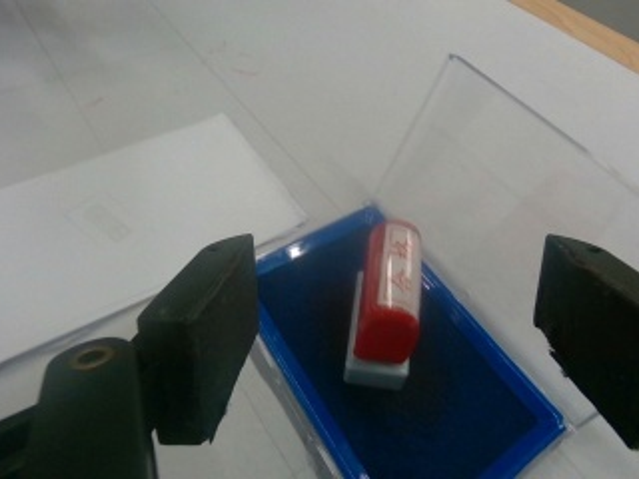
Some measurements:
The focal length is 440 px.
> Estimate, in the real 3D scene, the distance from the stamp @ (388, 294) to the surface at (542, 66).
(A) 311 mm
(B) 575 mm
A
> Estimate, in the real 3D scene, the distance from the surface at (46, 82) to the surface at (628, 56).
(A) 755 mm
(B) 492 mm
B
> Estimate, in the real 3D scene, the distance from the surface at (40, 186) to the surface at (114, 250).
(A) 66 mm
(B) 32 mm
A
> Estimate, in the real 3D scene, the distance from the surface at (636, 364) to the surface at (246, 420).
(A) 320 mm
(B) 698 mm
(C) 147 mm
C
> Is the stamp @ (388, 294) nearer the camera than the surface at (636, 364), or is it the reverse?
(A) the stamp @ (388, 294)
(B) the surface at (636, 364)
B
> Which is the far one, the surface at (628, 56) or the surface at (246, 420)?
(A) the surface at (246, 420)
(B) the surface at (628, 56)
B
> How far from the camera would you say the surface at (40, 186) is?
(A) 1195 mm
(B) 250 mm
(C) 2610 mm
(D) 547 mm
B
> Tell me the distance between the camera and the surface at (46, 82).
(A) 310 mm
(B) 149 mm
A
